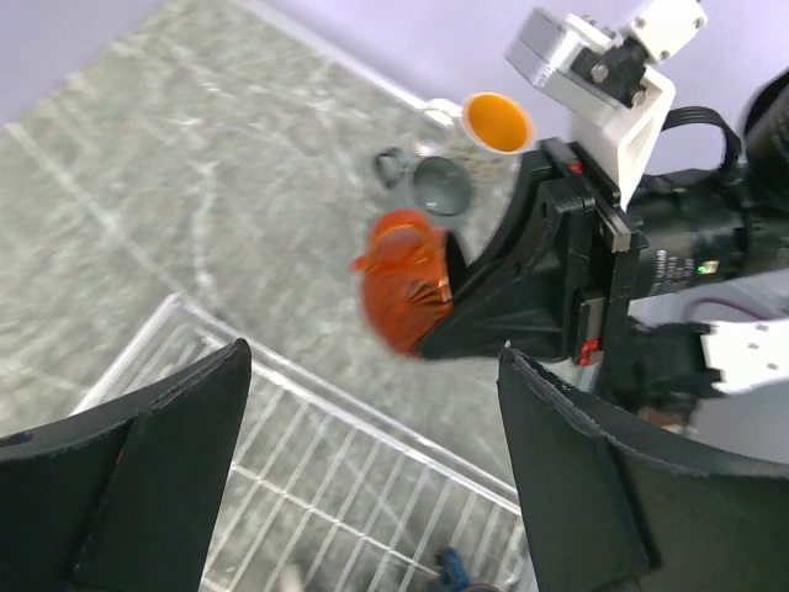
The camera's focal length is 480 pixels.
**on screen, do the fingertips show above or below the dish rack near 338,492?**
The fingertips appear above the dish rack near 338,492 in the 2D image.

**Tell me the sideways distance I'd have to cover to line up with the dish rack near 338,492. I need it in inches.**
Probably 1.9 in left.

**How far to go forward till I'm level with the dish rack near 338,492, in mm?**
73 mm.

